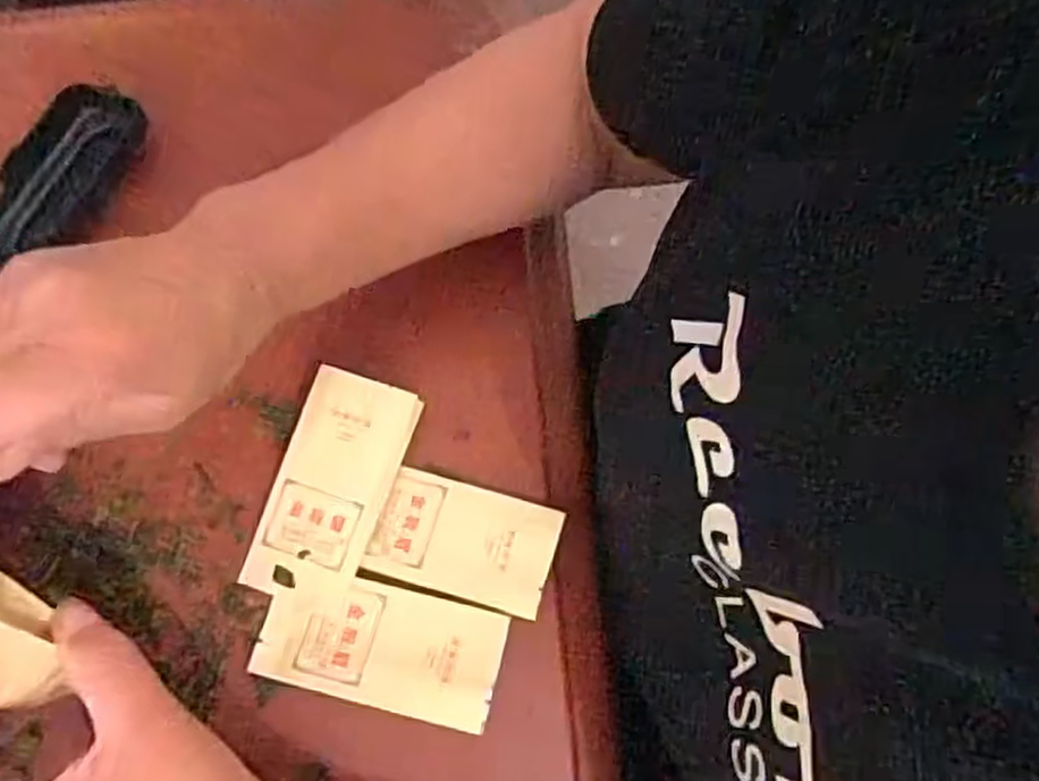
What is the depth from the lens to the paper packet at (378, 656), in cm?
36.6
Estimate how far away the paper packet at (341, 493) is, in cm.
38.7
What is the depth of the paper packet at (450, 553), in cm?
38.5
